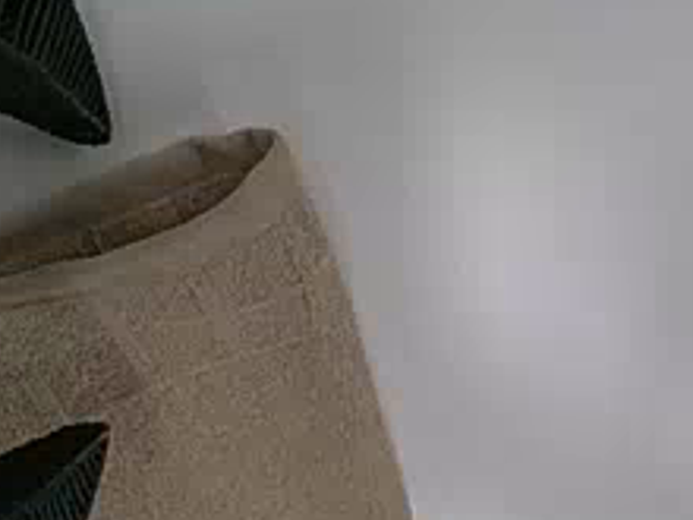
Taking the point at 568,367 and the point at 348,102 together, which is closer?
the point at 348,102

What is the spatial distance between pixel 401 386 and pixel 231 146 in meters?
0.135

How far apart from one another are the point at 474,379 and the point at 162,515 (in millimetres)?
147

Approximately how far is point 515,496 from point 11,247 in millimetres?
295

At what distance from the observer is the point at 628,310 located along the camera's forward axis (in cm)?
35.0

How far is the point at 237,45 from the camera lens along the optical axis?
0.650 feet

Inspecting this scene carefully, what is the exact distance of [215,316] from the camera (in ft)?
0.766

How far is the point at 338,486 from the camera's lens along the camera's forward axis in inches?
11.80

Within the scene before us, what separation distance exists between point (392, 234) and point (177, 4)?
109mm

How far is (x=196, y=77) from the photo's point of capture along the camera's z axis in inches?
7.74

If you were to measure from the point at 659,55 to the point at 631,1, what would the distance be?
32mm

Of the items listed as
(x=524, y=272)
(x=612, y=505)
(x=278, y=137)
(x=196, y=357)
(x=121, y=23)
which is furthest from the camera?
(x=612, y=505)

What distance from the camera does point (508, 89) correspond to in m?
0.251

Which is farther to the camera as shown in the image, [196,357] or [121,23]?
[196,357]

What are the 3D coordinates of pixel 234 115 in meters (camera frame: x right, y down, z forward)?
(-0.033, -0.043, 0.207)

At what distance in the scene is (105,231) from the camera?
0.203m

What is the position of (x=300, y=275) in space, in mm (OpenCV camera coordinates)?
(-16, 6, 242)

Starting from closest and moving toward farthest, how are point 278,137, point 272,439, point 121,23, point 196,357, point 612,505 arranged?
point 121,23 → point 278,137 → point 196,357 → point 272,439 → point 612,505

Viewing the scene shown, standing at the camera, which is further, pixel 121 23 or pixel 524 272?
pixel 524 272

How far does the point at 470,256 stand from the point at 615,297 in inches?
4.20

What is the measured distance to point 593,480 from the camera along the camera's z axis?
0.412 metres

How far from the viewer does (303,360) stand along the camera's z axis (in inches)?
10.20

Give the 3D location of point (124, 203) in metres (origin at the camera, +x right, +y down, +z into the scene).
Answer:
(-0.065, -0.016, 0.202)
